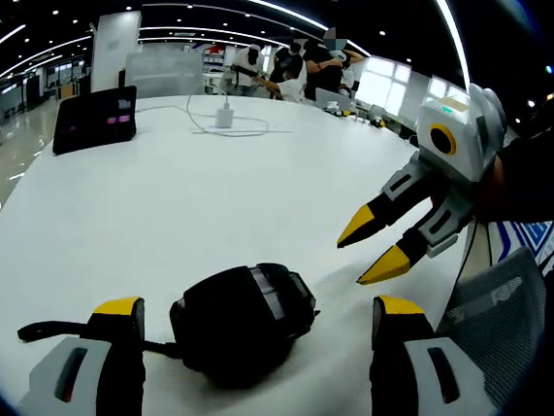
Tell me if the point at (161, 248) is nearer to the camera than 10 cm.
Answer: No
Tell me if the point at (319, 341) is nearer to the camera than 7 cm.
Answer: No
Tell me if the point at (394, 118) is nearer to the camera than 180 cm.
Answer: No
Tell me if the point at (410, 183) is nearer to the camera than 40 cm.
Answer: Yes
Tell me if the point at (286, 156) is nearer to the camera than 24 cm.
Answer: No
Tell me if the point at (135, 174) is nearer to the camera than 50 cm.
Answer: Yes
